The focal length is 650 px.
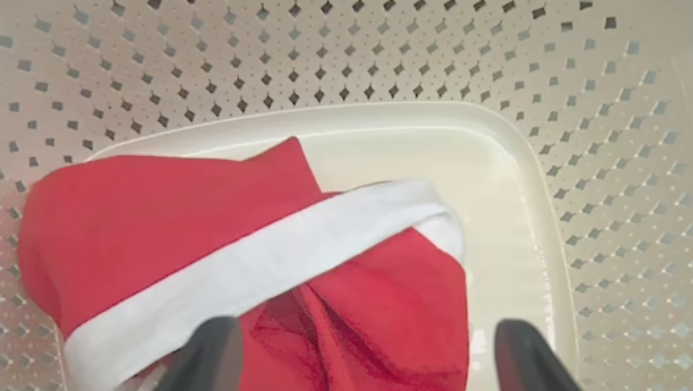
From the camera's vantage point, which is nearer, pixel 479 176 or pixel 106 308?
pixel 106 308

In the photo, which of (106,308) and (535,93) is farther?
(535,93)

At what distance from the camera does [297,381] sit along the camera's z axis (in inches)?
7.83

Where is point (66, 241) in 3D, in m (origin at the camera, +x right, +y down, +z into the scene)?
(-0.081, 0.014, 0.191)

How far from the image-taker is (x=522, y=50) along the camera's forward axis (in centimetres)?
25.1

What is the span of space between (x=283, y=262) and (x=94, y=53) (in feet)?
0.351

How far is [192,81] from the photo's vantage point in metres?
0.262

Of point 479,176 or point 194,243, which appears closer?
point 194,243

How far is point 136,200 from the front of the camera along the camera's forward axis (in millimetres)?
196

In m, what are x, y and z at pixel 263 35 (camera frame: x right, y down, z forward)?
(-0.031, -0.059, 0.246)

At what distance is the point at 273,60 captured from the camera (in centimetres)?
26.2

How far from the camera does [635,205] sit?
8.95 inches

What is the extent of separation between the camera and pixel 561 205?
26.9 cm

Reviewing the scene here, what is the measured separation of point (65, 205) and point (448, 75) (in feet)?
0.530

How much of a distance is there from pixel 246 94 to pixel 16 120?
0.286 ft

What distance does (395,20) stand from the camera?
250 millimetres

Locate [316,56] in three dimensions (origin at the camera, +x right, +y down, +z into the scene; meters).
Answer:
(-0.012, -0.055, 0.265)

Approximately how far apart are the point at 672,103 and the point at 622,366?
0.325 feet

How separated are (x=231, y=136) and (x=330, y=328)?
0.127 meters

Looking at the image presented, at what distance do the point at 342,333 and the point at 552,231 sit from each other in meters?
0.123

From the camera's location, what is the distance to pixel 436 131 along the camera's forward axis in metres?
0.300
